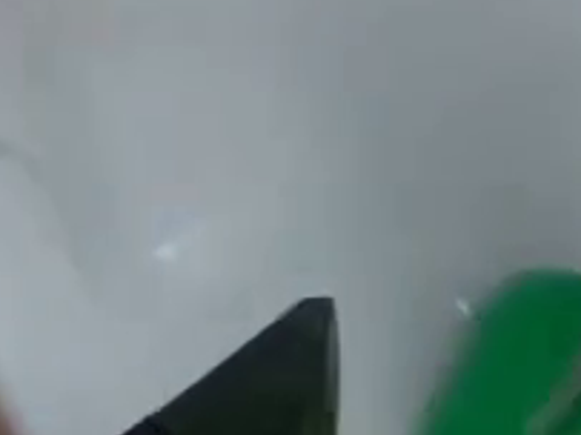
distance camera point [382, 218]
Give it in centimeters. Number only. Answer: 16.0
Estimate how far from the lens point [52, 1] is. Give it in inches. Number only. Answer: 6.5
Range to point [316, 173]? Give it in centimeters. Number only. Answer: 16.1
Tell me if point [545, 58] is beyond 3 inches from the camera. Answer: yes
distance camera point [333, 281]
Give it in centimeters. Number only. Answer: 15.9
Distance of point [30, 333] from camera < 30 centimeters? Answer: yes
